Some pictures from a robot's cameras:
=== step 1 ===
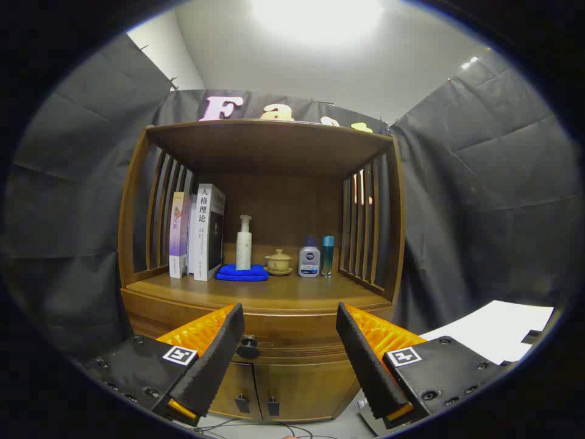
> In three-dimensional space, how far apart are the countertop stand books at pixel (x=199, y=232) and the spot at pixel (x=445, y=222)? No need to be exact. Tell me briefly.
The distance is about 103 cm.
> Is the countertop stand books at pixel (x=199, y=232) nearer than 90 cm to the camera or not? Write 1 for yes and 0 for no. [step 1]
1
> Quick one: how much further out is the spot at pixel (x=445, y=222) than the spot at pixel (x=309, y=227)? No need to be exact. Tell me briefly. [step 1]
About 21 cm.
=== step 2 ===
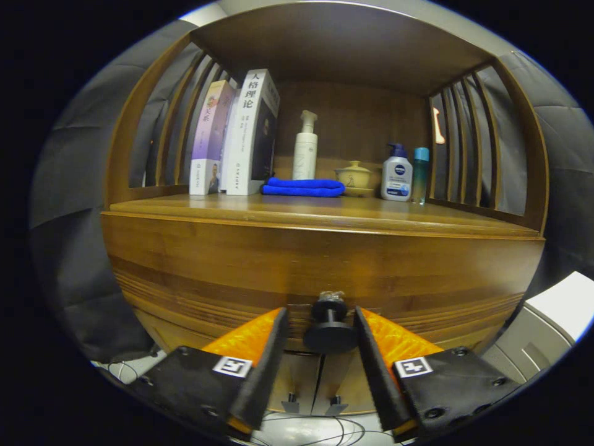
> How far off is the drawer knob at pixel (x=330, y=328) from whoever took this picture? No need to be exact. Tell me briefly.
The depth is 11 cm.
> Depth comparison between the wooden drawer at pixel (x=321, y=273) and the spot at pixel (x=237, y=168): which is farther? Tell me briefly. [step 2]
The spot at pixel (x=237, y=168) lies farther out.
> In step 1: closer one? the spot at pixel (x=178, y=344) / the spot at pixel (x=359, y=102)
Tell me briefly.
It looks like the spot at pixel (x=178, y=344) is nearer.
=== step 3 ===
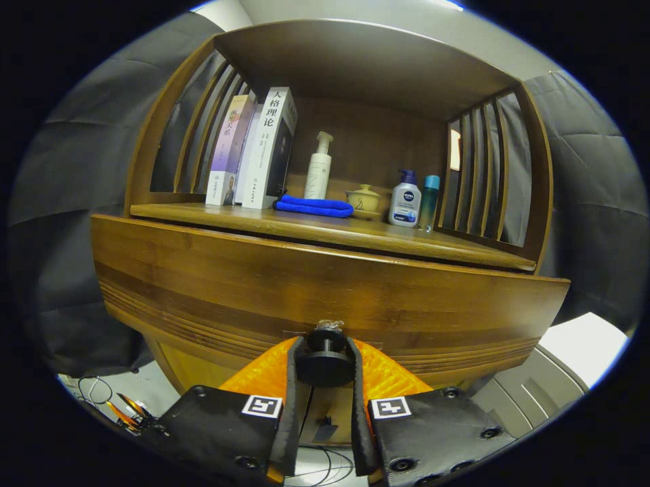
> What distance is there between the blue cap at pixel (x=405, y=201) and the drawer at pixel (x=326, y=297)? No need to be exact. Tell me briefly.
roughly 34 cm
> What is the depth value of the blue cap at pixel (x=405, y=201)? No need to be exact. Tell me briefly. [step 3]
42 cm, roughly.
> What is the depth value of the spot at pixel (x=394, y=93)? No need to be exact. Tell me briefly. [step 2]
Its depth is about 40 cm.
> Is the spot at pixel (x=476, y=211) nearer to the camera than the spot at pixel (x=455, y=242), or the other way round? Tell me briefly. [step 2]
Pretty sure it's the spot at pixel (x=455, y=242).
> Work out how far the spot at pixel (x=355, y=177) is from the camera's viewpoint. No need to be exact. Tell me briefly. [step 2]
It's about 42 cm away.
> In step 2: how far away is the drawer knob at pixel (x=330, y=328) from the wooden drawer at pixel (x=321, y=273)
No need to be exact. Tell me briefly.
Just about 4 cm.
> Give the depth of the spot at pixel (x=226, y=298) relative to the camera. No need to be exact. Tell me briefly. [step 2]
15 cm or so.
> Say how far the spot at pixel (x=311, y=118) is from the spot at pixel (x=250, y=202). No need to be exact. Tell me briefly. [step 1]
It comes to 125 cm.
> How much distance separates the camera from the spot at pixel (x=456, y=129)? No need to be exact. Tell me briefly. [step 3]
Approximately 42 cm.
